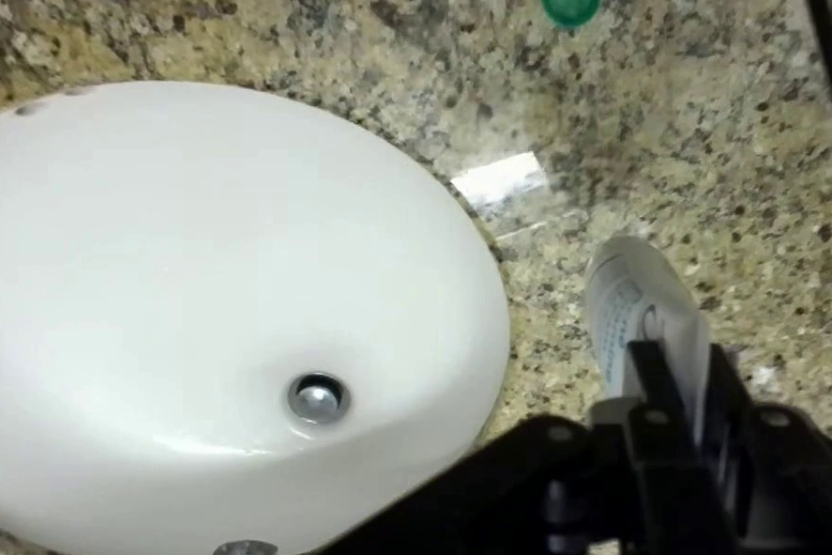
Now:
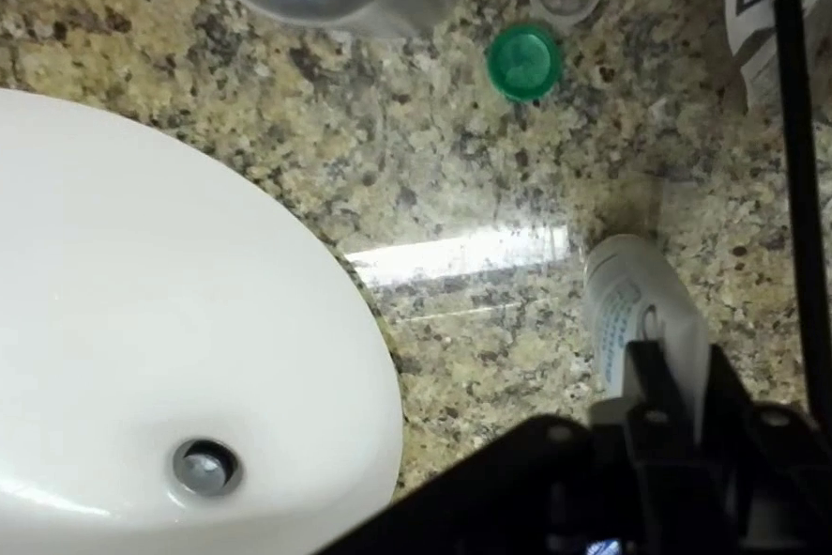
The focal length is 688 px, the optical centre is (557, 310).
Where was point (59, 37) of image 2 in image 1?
[179, 27]
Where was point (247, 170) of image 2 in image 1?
[350, 113]
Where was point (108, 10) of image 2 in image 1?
out of view
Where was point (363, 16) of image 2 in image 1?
out of view
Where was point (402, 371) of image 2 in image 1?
[501, 261]
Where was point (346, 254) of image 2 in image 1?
[442, 170]
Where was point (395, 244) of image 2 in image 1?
[481, 153]
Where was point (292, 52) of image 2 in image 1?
[372, 5]
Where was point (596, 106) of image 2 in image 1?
[628, 5]
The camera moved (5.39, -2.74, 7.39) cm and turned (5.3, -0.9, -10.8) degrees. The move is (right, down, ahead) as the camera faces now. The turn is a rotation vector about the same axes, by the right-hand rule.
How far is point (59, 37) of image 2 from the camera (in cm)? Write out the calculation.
In image 1: (179, 27)
Lens distortion: small
Without the rotation = (179, 27) rotated by (-5.3, 0.9, 10.8) degrees = (257, 39)
Parallax in x = 257 − 59 = 198 px
Pixels from centre = 257 − 557 = -300 px
Depth = (focal length × move right − pixels from centre × move ahead) / parallax = (688 × 5.39 − (-300) × 7.39) / 198 = (3708.32 − (-2217)) / 198 = 5925.32 / 198 = 29.9 cm
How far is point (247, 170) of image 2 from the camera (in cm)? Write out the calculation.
In image 1: (350, 113)
Lens distortion: small
Without the rotation = (350, 113) rotated by (-5.3, 0.9, 10.8) degrees = (400, 148)
Parallax in x = 400 − 247 = 153 px
Pixels from centre = 400 − 557 = -157 px
Depth = (focal length × move right − pixels from centre × move ahead) / parallax = (688 × 5.39 − (-157) × 7.39) / 153 = (3708.32 − (-1160.23)) / 153 = 4868.55 / 153 = 31.8 cm
